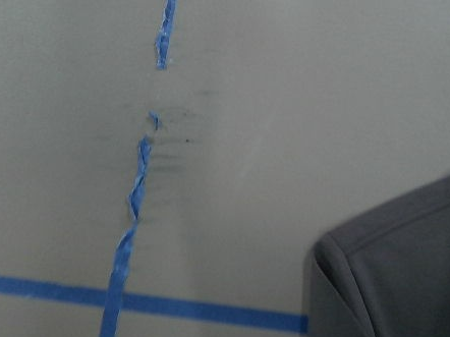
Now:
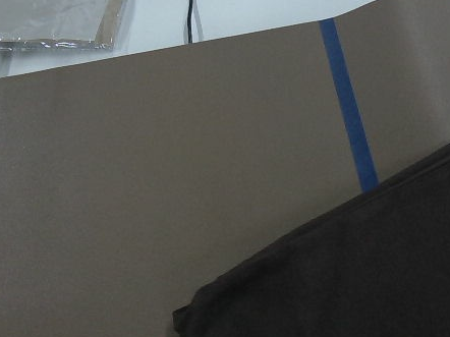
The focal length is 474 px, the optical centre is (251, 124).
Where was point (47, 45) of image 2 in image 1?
out of view
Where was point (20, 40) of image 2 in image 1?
out of view
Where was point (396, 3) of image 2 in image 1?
out of view
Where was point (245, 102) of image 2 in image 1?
out of view
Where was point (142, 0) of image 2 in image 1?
out of view
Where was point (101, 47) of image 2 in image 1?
out of view
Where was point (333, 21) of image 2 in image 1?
out of view
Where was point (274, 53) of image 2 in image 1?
out of view
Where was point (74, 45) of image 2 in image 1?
out of view
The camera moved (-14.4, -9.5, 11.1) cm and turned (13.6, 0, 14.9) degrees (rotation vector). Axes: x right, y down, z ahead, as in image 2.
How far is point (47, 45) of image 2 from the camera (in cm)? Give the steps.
Match in image 1: out of view, so can't triangulate
Depth ~ 47.1 cm
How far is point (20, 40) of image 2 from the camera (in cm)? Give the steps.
Match in image 1: out of view, so can't triangulate
Depth ~ 47.4 cm
